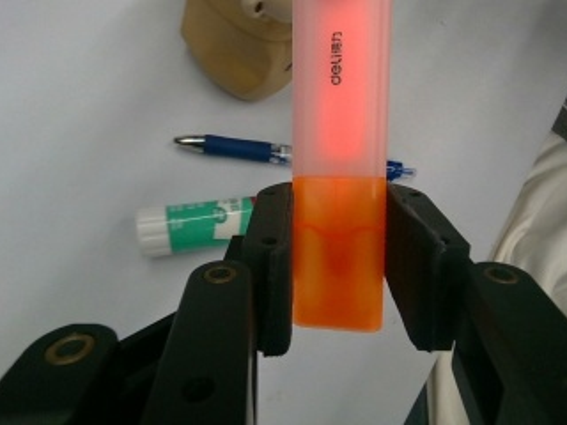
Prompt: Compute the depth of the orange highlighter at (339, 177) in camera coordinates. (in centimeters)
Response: Approximately 8.6 centimeters

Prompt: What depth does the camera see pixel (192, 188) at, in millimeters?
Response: Approximately 221 millimeters

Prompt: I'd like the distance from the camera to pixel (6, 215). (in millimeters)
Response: Approximately 198 millimeters

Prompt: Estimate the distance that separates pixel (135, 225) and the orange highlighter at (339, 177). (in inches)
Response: Approximately 6.1 inches

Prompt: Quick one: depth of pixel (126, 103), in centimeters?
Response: Approximately 22.0 centimeters

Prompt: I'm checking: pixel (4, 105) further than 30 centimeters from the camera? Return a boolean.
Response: False

